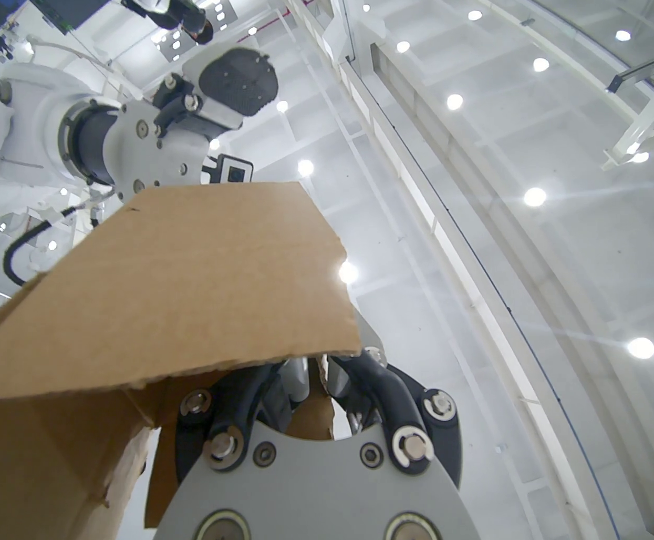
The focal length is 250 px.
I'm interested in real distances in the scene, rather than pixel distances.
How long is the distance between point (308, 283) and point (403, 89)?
690.7 cm

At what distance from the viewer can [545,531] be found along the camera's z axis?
11.970 ft

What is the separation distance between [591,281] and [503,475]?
144.04 inches

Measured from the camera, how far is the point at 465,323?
4740 millimetres

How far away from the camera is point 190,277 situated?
0.215 ft

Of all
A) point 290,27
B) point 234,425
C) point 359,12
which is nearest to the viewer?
point 234,425

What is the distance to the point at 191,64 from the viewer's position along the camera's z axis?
131mm

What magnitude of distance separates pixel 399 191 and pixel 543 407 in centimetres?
443.7

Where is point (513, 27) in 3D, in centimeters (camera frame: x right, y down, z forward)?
(306.1, -397.6, 390.9)

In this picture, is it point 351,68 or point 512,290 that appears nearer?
point 512,290

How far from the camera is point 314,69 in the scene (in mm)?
6983

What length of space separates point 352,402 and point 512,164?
18.258 ft

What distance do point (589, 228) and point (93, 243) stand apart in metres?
5.516

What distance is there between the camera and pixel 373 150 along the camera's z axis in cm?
582.2

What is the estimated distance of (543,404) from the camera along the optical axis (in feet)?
11.626

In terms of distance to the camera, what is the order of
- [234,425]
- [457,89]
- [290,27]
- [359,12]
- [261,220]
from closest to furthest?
[234,425]
[261,220]
[457,89]
[359,12]
[290,27]

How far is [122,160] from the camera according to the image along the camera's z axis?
0.544 feet

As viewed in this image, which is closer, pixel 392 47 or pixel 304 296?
pixel 304 296

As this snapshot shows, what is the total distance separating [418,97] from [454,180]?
6.228ft

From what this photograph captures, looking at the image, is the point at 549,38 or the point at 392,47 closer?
the point at 549,38

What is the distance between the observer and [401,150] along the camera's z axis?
4900mm

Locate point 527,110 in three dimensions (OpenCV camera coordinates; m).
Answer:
(3.347, -2.668, 4.134)

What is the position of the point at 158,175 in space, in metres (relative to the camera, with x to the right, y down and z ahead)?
(-0.113, -0.064, 0.164)
